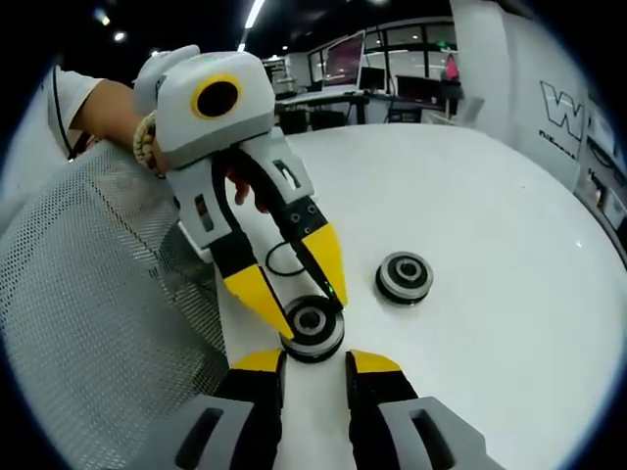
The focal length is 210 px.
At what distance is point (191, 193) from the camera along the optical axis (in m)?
0.11

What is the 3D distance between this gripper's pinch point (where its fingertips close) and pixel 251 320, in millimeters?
57

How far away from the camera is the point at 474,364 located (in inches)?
3.84

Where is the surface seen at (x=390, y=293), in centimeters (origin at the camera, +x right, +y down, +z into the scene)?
(5.2, 3.2, 13.6)

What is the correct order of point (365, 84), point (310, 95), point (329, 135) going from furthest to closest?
point (365, 84) > point (310, 95) > point (329, 135)

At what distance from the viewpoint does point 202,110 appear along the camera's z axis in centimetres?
8.0

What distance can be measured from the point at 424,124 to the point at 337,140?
1.472 feet

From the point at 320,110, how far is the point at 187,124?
2.87 meters

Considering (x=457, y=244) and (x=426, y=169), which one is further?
(x=426, y=169)

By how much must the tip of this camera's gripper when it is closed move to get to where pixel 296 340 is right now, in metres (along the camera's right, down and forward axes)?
(-0.016, -0.007, -0.011)

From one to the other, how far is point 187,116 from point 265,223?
15.6cm

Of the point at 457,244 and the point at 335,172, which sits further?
the point at 335,172

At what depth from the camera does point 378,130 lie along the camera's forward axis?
49.4 centimetres

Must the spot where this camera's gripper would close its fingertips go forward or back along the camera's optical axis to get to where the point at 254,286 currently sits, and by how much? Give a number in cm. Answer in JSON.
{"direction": "back", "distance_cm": 1.9}

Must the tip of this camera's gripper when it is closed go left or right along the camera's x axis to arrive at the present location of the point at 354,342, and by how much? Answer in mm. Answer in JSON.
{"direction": "right", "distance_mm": 22}

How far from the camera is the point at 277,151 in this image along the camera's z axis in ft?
0.41

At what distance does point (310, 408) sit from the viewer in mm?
98

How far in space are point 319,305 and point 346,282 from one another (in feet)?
0.13

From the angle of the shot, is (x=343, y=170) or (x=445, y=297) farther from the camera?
(x=343, y=170)

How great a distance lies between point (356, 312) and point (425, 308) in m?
0.06

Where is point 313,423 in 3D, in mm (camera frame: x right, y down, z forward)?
(-2, 105, 91)

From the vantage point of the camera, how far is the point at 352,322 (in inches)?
5.44

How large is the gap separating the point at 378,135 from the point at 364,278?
17.43 inches

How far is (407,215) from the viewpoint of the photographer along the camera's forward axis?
21.7 centimetres

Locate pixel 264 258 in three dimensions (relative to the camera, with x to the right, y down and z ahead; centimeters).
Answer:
(-4.9, 1.1, 18.9)

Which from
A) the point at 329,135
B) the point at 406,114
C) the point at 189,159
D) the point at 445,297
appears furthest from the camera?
the point at 406,114

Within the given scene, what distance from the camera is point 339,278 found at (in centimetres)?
11.9
